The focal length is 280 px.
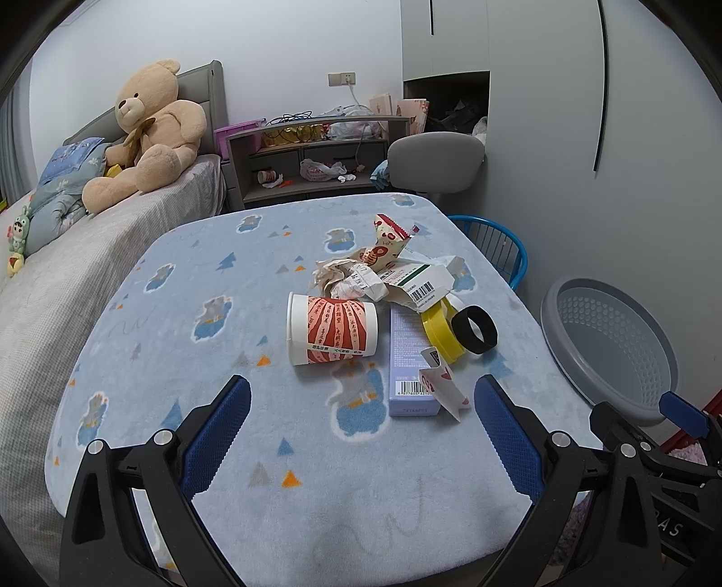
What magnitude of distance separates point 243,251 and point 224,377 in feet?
0.874

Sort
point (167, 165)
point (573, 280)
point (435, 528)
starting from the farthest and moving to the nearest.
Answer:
point (167, 165) → point (573, 280) → point (435, 528)

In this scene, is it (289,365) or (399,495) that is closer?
(399,495)

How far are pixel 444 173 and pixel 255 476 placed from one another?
949 millimetres

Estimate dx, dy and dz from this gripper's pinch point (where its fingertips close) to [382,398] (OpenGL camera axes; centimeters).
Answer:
(1.8, -4.7, -11.3)

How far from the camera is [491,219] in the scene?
903mm

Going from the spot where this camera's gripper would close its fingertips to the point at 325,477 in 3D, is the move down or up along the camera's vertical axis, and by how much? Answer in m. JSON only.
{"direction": "down", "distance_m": 0.099}

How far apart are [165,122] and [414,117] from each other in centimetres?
137.6

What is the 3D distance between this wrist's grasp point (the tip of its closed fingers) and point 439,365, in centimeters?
7.3

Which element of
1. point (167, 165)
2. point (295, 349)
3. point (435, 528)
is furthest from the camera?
point (167, 165)

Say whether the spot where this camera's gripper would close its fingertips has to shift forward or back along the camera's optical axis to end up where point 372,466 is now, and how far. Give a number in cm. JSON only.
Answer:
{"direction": "forward", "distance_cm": 6.5}

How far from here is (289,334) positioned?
0.228m

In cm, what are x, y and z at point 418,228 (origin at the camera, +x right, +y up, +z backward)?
(10.4, 14.8, -49.3)

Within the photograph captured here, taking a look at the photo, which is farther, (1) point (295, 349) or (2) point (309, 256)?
(2) point (309, 256)

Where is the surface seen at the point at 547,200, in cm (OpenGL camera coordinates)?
(51.0, 29.6, -60.0)

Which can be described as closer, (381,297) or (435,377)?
(435,377)

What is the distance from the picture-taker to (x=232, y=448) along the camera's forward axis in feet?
0.663

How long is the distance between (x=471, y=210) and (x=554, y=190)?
484 mm

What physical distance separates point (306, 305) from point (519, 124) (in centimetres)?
84.7

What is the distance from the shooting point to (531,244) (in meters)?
0.711

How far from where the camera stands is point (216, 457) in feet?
0.245

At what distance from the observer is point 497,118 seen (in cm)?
69.1

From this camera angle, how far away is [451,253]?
0.424 metres

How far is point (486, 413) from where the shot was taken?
0.323 feet

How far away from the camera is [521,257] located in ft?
2.178

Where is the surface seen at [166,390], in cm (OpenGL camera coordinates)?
(-21.7, -9.1, -24.1)

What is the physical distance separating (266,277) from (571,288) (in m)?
0.468
